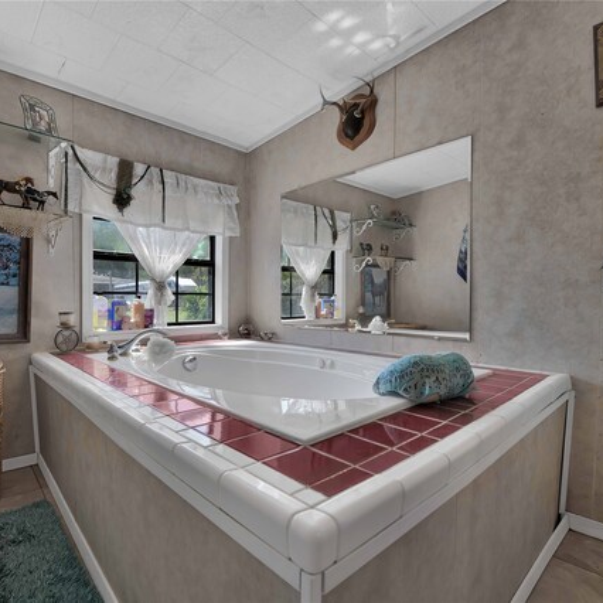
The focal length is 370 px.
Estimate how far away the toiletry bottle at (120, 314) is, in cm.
256.4
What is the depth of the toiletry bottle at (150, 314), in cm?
268.6
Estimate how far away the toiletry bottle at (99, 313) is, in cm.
250.2
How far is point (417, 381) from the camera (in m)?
1.158
